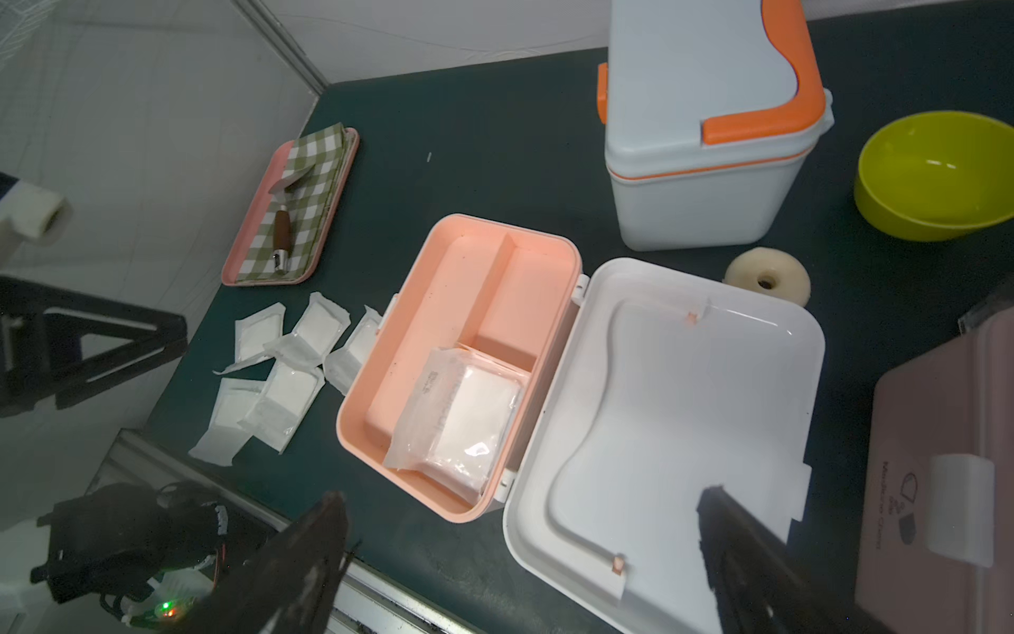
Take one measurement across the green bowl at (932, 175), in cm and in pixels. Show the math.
Physical size ≈ 11.1 cm
Edges: (933, 111), (933, 241)
Size in pixels = 241 − 111 = 130 px
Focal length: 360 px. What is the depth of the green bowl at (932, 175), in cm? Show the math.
Depth = focal length × physical size ÷ size in pixels = 360 × 11.1 ÷ 130 = 30.7 cm
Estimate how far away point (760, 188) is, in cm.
29.7
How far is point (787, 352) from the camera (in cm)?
24.0
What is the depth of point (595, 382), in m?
0.274
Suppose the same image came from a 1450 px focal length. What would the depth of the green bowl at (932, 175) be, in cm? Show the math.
Depth = focal length × physical size ÷ size in pixels = 1450 × 11.1 ÷ 130 = 123.8 cm
